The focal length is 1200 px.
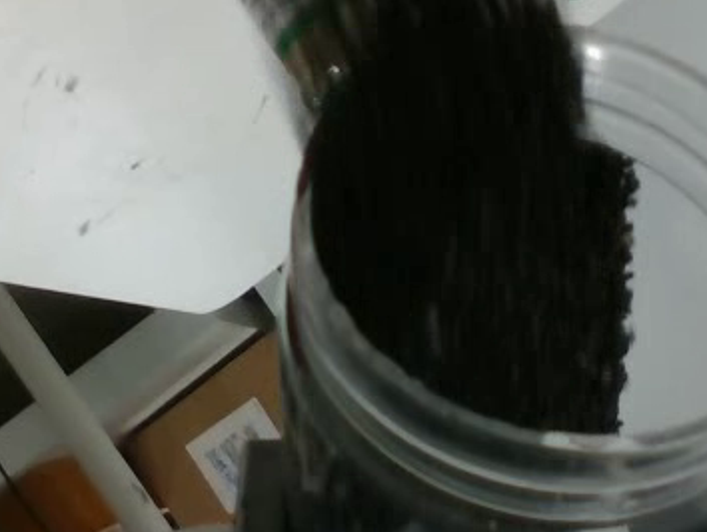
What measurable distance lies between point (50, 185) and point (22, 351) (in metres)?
0.717

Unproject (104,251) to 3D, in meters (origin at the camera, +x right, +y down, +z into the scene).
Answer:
(-0.126, -0.008, 0.606)

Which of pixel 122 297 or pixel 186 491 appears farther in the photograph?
pixel 186 491

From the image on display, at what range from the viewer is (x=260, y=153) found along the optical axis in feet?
2.066

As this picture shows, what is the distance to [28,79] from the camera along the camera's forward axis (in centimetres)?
42.5

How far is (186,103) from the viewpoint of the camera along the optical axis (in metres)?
0.524

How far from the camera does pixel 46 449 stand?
120.5 centimetres

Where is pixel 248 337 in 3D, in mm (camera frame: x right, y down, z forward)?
(-115, 78, 1321)

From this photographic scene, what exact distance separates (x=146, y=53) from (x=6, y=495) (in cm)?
86.2

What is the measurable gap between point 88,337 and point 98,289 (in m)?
0.742

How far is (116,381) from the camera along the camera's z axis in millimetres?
1217

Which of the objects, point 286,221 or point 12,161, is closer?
point 12,161

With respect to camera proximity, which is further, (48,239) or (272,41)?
(48,239)

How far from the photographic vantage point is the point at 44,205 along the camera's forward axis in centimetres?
51.7

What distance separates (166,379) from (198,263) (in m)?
0.568

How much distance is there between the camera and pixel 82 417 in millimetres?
1172

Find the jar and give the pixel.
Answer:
(552, 371)

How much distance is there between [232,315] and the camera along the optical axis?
1.253 metres
